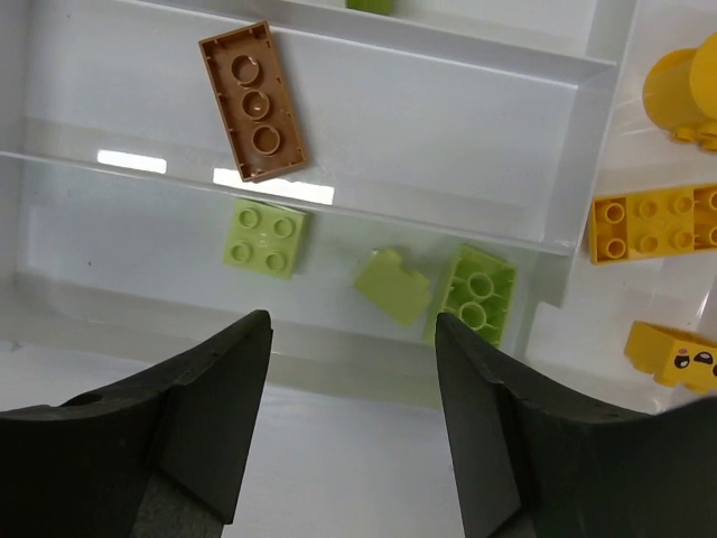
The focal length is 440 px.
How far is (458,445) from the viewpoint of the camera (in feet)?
0.357

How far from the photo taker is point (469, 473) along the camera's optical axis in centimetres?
9.8

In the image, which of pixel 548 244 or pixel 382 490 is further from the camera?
pixel 382 490

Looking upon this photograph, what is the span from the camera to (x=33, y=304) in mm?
221

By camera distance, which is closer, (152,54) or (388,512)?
(152,54)

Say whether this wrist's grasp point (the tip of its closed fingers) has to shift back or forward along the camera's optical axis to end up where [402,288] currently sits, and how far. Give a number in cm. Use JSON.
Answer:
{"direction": "forward", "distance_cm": 5.0}

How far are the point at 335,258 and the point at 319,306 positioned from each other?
0.026 meters

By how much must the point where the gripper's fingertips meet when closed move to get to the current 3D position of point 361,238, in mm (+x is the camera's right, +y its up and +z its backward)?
(2, 33, -69)

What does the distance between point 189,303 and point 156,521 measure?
15.9cm

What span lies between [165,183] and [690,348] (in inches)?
10.20

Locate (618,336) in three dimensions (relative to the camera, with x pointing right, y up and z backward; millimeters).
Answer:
(132, -38, -230)

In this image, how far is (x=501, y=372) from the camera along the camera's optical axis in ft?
0.299

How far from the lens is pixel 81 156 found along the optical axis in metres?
0.210

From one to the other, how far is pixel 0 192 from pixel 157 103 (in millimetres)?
84

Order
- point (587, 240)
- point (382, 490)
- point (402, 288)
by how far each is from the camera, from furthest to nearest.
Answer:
point (382, 490)
point (587, 240)
point (402, 288)

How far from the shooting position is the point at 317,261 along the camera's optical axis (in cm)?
22.0

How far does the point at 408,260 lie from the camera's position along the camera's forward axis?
8.67 inches

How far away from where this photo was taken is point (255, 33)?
0.194 meters

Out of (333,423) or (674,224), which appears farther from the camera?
(333,423)

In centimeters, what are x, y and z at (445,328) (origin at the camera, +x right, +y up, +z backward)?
(2.2, -1.8, -12.9)

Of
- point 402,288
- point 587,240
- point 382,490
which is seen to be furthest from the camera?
point 382,490

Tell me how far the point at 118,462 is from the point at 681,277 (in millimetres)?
258

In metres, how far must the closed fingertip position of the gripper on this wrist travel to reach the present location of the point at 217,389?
0.058

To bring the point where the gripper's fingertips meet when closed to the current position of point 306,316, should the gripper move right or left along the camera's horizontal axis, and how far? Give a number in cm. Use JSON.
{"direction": "left", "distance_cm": 2.6}

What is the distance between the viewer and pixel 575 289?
0.226 meters

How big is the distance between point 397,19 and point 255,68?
65 mm

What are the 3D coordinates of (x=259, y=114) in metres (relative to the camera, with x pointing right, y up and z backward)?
(-0.050, 0.069, -0.202)
